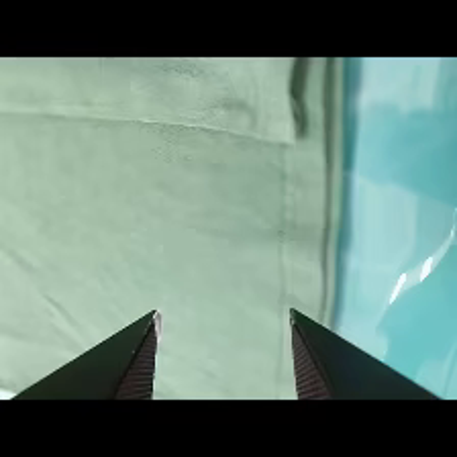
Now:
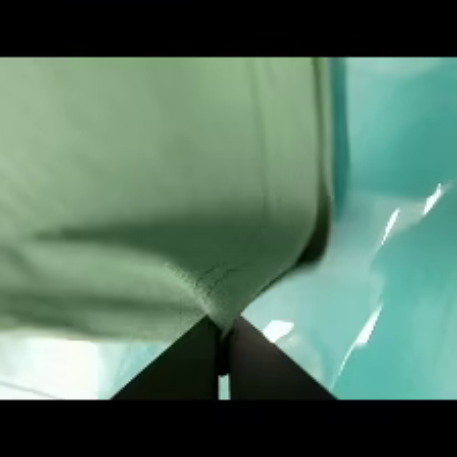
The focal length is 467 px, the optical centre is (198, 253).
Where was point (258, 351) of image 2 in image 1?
on the gripper
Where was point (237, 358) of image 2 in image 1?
on the gripper
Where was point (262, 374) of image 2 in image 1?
on the gripper
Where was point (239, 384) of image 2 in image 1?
on the gripper
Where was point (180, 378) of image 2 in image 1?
on the gripper
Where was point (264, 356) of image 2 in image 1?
on the gripper
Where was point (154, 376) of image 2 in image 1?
on the gripper
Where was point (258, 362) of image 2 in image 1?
on the gripper
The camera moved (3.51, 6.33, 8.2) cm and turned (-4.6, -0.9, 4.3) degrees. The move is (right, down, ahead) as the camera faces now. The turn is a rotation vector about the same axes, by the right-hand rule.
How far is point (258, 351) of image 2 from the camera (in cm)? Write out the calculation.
Same point in image 1: it moves with the camera, so can't triangulate
Depth ≈ 12.8 cm
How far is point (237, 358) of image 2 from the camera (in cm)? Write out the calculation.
Same point in image 1: it moves with the camera, so can't triangulate
Depth ≈ 12.7 cm
